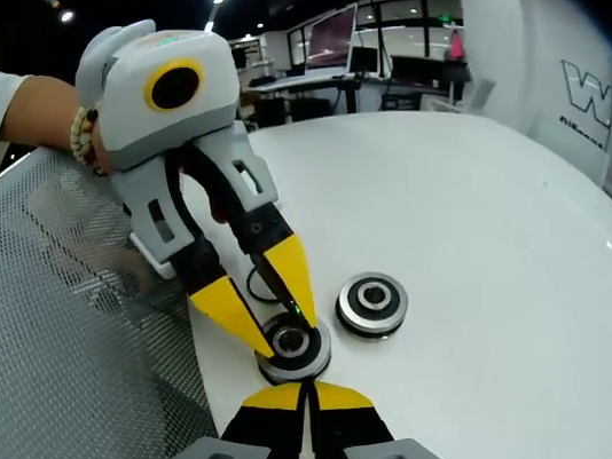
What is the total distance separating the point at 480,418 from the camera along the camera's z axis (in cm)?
7.8

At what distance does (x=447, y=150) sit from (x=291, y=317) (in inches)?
16.74

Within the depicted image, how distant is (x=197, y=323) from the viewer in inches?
6.04

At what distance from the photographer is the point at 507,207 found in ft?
0.770

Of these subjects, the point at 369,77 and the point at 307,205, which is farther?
the point at 369,77

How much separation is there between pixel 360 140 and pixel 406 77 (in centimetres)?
300.2

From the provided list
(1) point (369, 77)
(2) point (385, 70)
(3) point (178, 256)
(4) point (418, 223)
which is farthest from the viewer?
(2) point (385, 70)

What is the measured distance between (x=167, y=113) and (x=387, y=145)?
0.375 metres

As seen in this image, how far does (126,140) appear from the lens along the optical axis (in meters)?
0.085

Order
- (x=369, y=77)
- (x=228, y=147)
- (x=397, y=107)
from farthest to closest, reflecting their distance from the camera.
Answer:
1. (x=369, y=77)
2. (x=397, y=107)
3. (x=228, y=147)

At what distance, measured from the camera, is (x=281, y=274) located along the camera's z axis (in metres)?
0.118

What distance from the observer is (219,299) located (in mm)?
104

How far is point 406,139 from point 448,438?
1.554 ft

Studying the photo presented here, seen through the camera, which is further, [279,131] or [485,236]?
[279,131]

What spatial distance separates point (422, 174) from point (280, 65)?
539.2 centimetres

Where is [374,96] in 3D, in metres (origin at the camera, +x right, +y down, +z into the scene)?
(0.579, -1.177, 1.834)

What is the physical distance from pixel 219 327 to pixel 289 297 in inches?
2.63

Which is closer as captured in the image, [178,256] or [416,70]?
[178,256]

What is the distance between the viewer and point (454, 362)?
111 millimetres

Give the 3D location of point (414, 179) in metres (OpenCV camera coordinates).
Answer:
(0.140, -0.069, 0.291)

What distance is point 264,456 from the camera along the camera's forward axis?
4.0 centimetres

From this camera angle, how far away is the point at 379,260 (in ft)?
0.607

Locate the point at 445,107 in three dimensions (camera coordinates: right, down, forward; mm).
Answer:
(1060, -994, 1490)
